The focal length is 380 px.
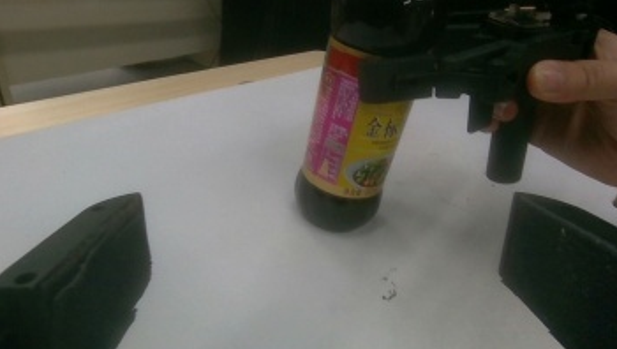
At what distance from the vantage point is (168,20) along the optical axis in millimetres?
1638

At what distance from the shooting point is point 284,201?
0.31 meters

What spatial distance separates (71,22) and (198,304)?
1495 mm

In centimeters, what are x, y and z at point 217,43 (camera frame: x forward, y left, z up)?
(191.5, 45.9, 66.0)

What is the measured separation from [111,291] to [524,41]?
22.2 cm

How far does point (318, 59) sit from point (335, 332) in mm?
565

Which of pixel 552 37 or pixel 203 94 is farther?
pixel 203 94

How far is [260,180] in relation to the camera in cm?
32.4

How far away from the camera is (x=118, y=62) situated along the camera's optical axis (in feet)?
5.07

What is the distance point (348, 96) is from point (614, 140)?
0.16 metres

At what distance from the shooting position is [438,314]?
24.1cm

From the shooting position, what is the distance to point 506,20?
0.23 metres

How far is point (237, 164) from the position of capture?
0.34 metres

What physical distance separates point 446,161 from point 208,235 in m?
0.27

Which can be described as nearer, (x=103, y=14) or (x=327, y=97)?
(x=327, y=97)

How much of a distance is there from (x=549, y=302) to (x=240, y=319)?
0.549ft

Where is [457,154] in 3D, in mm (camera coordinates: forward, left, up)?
(431, -163, 22)

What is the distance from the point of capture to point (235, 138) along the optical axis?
373 millimetres

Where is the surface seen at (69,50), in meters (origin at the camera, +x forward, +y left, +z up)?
(1.363, 0.882, 0.459)

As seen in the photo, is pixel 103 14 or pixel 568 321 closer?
pixel 568 321

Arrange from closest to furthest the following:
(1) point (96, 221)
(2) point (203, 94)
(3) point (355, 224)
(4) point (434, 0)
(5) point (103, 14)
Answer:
(1) point (96, 221) < (4) point (434, 0) < (3) point (355, 224) < (2) point (203, 94) < (5) point (103, 14)

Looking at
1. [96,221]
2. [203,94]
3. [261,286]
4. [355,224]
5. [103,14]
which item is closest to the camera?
[96,221]

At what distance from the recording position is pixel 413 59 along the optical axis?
0.20 meters
